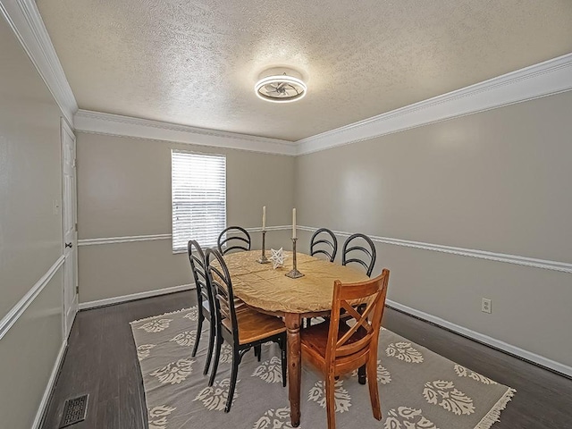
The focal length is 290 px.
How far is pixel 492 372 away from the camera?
2289mm

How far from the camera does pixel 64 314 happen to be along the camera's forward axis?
266 cm

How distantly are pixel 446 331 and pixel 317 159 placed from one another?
3.05m

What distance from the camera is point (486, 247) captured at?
2748 millimetres

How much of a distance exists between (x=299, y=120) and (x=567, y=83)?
258 cm

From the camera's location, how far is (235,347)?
185 cm

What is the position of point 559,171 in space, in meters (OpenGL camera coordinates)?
(2.18, 0.34, -2.28)

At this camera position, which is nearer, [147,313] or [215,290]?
[215,290]

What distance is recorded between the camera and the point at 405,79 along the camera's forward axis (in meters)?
2.58

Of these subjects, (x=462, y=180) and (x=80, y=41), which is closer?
(x=80, y=41)

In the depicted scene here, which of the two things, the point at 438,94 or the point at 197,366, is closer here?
the point at 197,366

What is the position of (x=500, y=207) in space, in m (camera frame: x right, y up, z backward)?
(1.96, 0.06, -2.63)

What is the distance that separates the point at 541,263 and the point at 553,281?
156 mm

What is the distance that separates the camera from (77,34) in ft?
6.13

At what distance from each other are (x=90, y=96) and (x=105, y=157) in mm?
841

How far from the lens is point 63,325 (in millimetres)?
2596

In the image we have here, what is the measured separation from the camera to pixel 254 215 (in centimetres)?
492

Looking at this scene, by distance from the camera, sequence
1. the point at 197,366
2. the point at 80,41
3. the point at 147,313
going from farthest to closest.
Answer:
the point at 147,313
the point at 197,366
the point at 80,41

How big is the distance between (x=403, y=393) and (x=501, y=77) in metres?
2.72

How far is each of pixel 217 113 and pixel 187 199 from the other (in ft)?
4.73

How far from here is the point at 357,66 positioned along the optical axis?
90.8 inches

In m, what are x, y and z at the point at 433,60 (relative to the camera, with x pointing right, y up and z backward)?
(1.14, 1.19, -2.22)

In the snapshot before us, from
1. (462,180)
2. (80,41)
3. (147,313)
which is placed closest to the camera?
(80,41)
